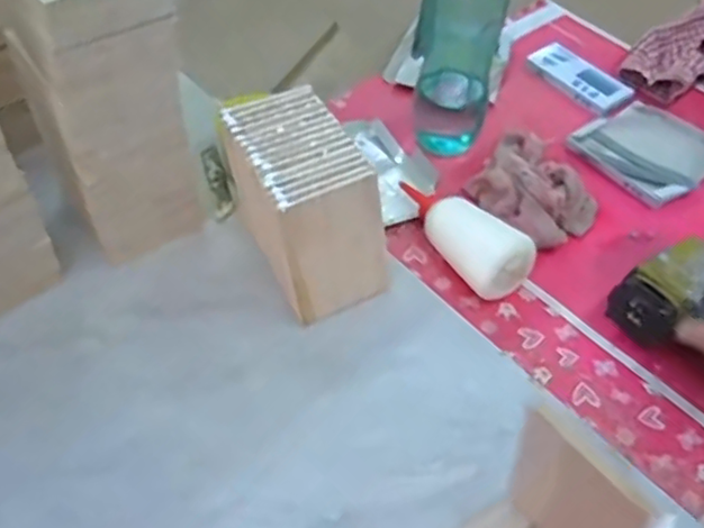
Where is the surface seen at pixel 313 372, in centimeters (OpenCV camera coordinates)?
(-3.0, 8.5, 53.9)

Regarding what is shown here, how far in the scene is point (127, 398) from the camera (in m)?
0.522

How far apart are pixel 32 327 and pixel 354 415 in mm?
271

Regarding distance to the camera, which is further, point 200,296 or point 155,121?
point 200,296

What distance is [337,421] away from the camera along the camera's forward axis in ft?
1.696

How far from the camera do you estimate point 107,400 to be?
0.519 m

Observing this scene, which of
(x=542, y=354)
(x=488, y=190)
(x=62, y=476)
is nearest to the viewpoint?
(x=62, y=476)

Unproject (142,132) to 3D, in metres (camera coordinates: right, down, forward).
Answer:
(-0.157, -0.099, 0.514)

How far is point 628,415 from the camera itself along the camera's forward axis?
54.7 centimetres

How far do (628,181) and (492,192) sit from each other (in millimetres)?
154

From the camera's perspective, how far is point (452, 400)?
52.9 cm

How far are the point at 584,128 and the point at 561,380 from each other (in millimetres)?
337

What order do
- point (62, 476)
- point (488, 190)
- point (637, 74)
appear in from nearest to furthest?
point (62, 476) → point (488, 190) → point (637, 74)

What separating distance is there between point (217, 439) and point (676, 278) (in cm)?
38.7

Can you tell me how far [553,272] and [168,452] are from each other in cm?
37.6

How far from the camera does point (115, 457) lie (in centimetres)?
49.0

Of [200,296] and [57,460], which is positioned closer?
[57,460]

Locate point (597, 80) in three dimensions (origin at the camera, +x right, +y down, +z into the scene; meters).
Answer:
(0.294, -0.220, 0.824)

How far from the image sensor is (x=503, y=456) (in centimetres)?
49.0

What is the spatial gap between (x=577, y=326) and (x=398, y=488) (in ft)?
0.746

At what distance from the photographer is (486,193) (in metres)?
0.690

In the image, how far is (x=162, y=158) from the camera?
542 millimetres

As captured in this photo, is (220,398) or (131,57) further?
(220,398)
